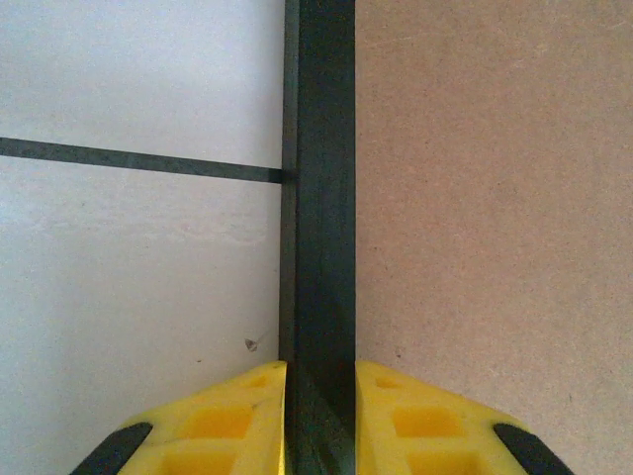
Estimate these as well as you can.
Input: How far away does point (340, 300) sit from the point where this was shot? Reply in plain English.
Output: Approximately 9.2 cm.
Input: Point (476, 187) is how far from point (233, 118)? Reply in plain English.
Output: I'd say 7.8 cm.
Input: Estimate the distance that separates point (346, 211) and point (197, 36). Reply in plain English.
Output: That's roughly 5.9 cm.
